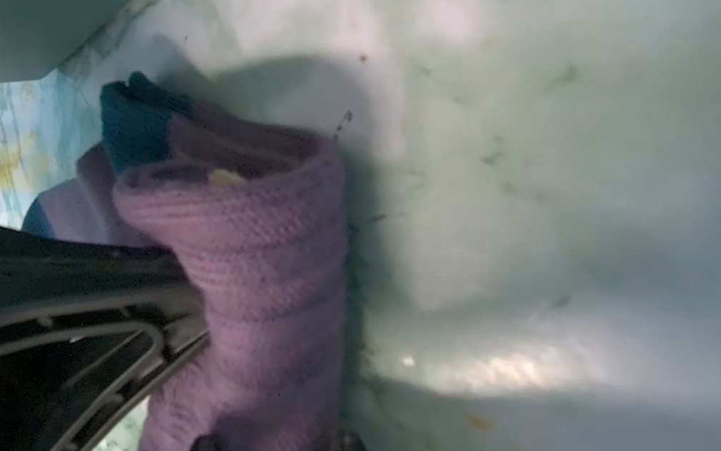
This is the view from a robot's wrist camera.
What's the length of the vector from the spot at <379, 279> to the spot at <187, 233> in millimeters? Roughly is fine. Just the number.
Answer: 37
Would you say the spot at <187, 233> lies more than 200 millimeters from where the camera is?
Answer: No.
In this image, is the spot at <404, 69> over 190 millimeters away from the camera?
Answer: No.
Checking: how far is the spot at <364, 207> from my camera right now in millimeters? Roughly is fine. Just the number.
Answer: 94
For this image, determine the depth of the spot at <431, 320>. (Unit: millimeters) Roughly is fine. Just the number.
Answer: 89
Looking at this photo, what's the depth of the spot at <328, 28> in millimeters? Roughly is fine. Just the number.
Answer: 90
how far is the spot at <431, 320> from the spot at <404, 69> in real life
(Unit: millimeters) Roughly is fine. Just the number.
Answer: 41
